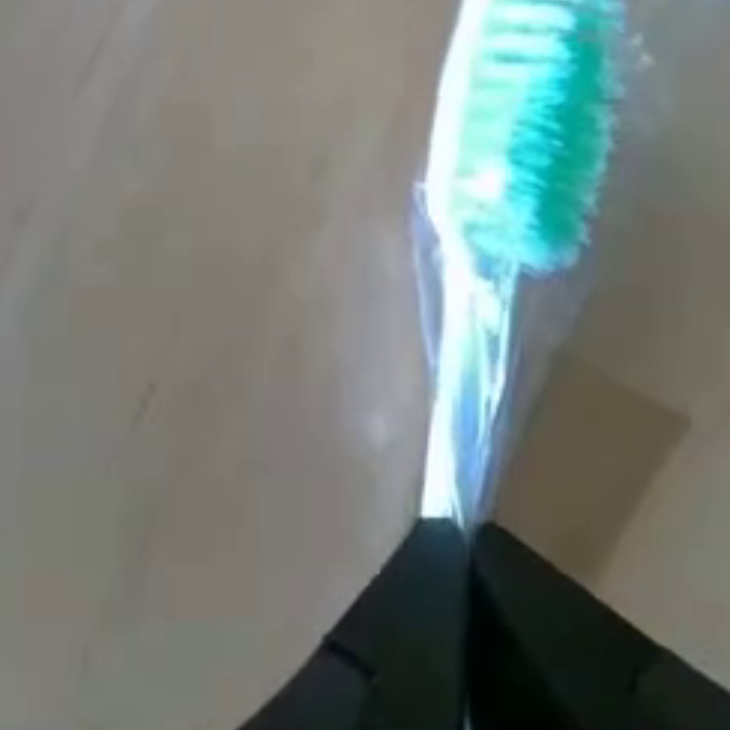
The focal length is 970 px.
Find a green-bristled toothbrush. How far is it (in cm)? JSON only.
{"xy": [531, 79], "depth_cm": 10.7}
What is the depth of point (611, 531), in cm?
13.1
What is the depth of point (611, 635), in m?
0.075
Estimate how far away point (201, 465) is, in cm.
10.9
